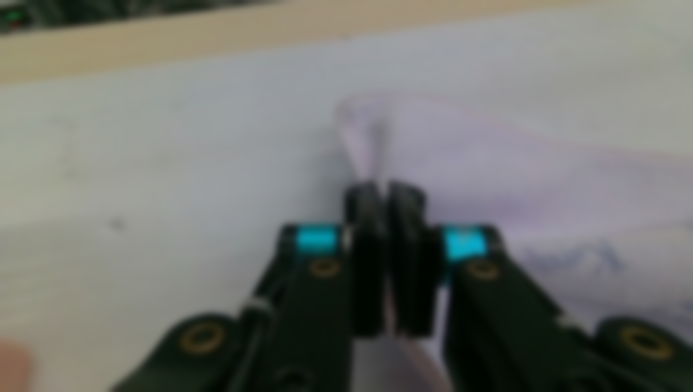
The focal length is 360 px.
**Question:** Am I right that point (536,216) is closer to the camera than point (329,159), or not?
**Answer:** Yep.

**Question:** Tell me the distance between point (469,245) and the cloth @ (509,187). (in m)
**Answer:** 0.076 metres.

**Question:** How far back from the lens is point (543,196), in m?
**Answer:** 0.142 metres.

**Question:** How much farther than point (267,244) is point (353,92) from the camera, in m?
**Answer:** 0.043 metres.

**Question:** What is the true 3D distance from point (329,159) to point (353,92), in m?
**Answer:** 0.044 metres.

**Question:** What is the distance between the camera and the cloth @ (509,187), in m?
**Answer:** 0.143 metres.

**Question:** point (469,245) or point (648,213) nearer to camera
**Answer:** Point (469,245).

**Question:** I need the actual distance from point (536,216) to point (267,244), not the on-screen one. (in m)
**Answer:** 0.104 metres.

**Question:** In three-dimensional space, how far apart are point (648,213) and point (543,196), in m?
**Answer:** 0.047 metres.

